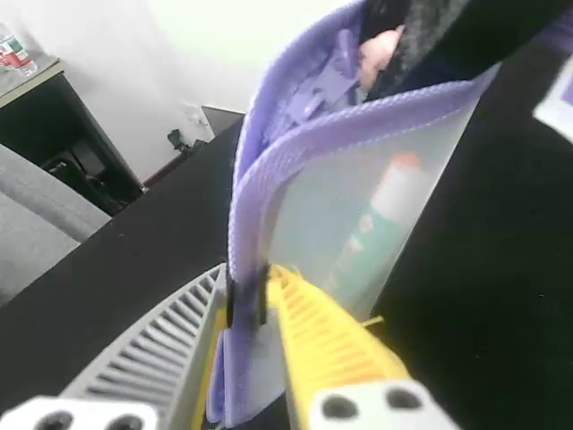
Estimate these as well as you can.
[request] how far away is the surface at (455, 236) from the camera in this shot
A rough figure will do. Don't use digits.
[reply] Thirty-four centimetres.
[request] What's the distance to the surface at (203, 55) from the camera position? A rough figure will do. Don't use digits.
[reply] One hundred forty-two centimetres.
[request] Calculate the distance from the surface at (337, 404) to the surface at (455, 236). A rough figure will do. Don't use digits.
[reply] Thirty centimetres.
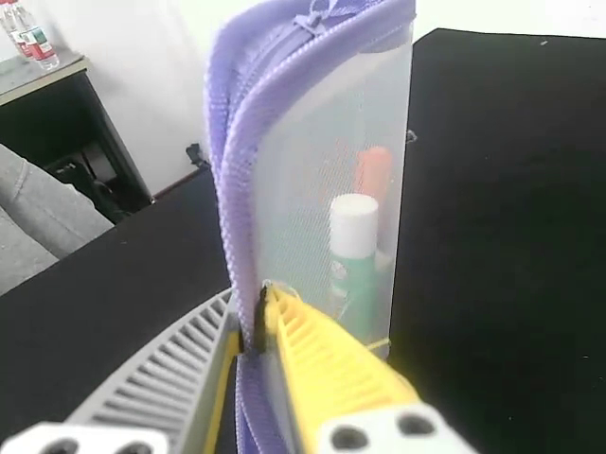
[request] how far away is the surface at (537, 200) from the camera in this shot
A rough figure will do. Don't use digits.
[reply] Thirty-five centimetres.
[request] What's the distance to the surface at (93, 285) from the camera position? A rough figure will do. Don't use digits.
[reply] Forty centimetres.
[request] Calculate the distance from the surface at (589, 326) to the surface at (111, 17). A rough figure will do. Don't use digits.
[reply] One hundred sixty centimetres.
